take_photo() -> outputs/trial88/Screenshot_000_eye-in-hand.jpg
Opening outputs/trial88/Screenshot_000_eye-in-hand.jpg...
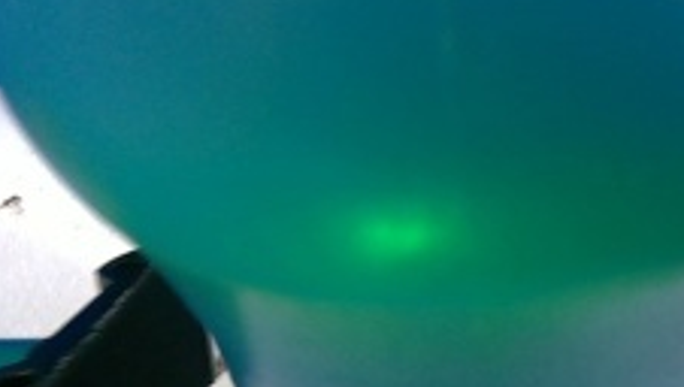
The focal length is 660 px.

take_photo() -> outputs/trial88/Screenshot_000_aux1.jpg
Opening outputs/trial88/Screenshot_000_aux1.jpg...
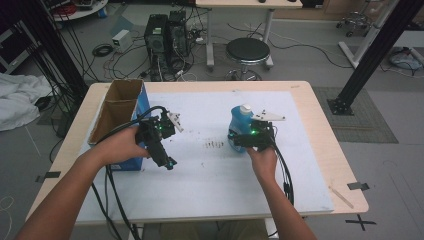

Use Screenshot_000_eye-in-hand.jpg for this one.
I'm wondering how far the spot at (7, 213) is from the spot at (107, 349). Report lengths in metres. 0.232 meters
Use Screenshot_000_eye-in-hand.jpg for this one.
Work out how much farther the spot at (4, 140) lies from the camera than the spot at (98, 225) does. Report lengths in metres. 0.057 meters
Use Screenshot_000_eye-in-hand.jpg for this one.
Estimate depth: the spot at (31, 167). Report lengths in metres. 0.303 meters
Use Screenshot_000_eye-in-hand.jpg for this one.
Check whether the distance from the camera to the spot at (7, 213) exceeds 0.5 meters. No
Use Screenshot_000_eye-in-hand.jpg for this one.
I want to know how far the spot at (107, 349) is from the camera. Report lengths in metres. 0.077 meters
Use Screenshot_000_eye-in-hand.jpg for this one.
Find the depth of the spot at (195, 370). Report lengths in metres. 0.099 meters
